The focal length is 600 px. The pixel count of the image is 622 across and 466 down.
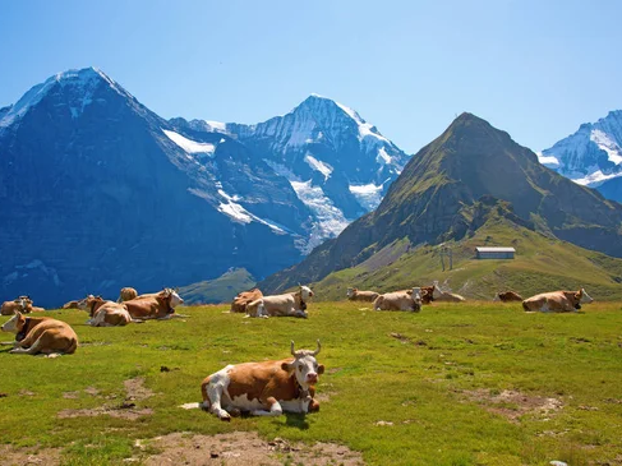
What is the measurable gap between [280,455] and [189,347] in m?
13.0

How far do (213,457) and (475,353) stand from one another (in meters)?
14.8

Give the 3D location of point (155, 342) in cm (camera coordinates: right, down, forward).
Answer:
(-670, 473, 2573)

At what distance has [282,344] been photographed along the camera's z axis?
25.5 metres

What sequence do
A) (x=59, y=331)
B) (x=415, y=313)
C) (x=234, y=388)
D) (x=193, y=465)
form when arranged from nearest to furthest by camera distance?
(x=193, y=465), (x=234, y=388), (x=59, y=331), (x=415, y=313)

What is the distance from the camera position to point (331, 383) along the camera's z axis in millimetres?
18663

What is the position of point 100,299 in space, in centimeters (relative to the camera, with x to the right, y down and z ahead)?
(-1237, 391, 3511)

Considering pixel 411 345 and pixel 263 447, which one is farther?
pixel 411 345

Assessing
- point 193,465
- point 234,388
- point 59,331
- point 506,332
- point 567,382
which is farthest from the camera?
point 506,332

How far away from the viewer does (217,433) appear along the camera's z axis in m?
13.7

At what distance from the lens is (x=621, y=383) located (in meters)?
18.8

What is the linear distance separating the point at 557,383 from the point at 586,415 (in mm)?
3409

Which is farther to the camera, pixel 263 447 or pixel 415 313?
pixel 415 313

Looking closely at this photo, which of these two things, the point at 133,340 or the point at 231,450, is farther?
the point at 133,340

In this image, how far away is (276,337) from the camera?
2731cm

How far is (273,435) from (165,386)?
214 inches

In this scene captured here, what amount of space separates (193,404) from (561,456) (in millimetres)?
8992

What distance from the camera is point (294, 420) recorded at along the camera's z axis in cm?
1480

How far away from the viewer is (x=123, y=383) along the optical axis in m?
18.2

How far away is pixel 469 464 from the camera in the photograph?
12075 millimetres

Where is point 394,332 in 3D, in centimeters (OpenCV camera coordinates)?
(404, 487, 2930)

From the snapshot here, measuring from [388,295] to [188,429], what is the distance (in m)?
26.8

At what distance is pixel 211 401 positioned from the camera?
1550 centimetres
